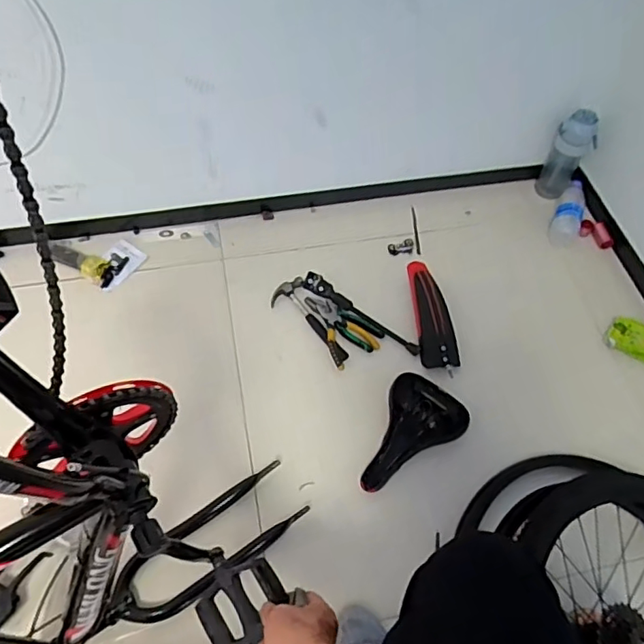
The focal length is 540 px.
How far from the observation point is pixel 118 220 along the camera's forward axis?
128.4cm

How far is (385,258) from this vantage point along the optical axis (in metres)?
1.270

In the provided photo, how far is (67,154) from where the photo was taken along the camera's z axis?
1139 mm

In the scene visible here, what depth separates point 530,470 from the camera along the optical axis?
109.4 cm

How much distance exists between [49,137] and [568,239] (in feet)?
3.759

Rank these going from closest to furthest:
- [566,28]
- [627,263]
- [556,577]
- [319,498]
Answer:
[556,577] → [319,498] → [566,28] → [627,263]

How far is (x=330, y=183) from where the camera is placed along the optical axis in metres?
1.286

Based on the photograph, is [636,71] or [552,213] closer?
[636,71]

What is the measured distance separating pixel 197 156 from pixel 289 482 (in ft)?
2.369

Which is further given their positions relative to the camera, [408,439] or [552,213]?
[552,213]

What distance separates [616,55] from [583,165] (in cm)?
28.6

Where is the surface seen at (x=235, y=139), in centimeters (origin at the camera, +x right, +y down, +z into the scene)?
(-18.8, -39.9, 118.7)

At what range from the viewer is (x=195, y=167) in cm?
121.6

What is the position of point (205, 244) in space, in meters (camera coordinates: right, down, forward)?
(-0.274, -0.183, 1.277)

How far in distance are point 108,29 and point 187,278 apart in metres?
0.510

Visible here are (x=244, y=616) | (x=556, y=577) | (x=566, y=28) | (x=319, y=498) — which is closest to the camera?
(x=244, y=616)

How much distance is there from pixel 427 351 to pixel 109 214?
2.545 ft

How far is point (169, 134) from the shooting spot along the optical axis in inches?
45.77

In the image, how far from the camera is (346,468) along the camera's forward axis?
3.301ft

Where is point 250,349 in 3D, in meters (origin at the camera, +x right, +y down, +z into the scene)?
(-0.150, 0.058, 1.146)

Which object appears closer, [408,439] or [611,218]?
[408,439]

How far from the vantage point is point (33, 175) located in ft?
3.673

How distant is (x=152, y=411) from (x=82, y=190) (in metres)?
0.801
